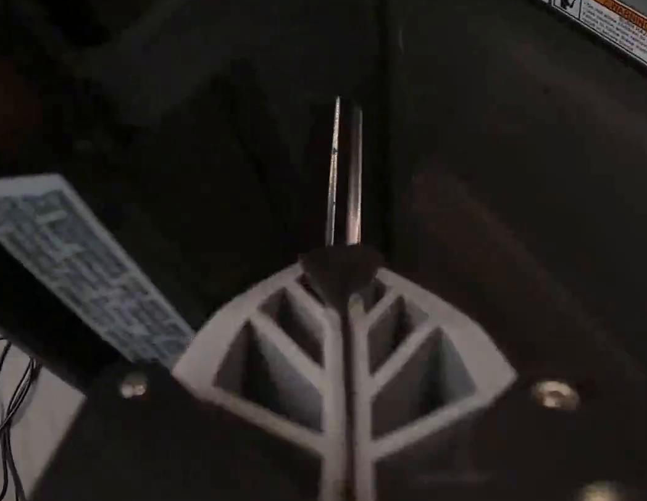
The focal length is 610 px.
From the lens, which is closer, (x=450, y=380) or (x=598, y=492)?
(x=598, y=492)

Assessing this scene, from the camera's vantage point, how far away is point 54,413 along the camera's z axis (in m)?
1.240

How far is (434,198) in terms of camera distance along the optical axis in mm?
292

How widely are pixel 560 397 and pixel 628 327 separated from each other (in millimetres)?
185

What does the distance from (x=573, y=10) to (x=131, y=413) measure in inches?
12.66

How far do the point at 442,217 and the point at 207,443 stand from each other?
0.226 m

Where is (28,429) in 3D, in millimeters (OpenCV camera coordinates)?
(-585, 368, 1234)

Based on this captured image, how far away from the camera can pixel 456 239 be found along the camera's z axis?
0.911 ft

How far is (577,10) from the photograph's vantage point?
0.306 meters

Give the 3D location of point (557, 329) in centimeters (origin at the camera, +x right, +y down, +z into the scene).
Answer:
(9.4, 3.4, 24.6)

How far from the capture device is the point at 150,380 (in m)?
0.083

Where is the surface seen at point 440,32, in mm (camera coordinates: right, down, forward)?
(73, -131, 351)

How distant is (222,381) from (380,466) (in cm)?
2.6

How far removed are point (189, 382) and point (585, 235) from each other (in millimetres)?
223

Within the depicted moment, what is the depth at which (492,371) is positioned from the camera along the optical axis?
0.086 meters

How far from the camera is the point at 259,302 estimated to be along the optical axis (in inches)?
4.08

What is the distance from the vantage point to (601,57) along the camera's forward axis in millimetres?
311

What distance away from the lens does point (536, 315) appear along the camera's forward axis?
0.251m

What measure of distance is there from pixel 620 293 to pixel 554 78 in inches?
5.11
